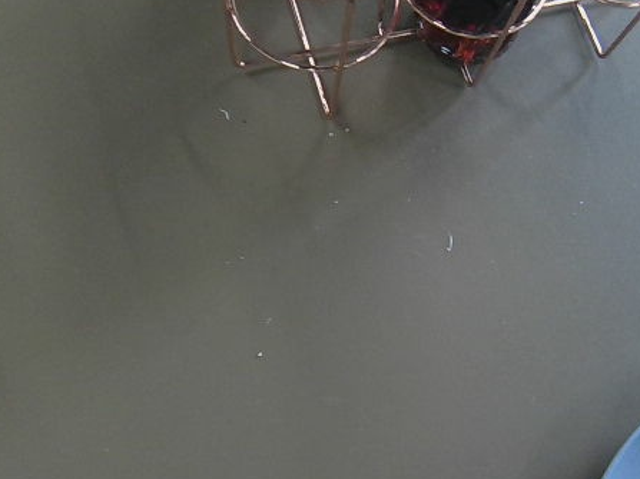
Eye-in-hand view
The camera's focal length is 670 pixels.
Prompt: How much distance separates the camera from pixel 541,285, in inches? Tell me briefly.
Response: Pixel 541,285 appears at a camera distance of 14.4 inches.

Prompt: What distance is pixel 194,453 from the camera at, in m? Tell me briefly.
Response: Looking through the camera, pixel 194,453 is about 0.333 meters away.

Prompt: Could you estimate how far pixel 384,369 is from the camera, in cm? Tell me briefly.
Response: Seen from the camera, pixel 384,369 lies at a depth of 34.9 centimeters.

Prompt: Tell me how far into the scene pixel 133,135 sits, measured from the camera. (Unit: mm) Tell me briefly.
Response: Pixel 133,135 has a depth from the camera of 379 millimeters.

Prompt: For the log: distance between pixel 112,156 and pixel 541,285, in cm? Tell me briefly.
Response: Pixel 112,156 and pixel 541,285 sit about 24.7 centimeters from each other.

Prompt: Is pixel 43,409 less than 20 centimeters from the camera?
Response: no

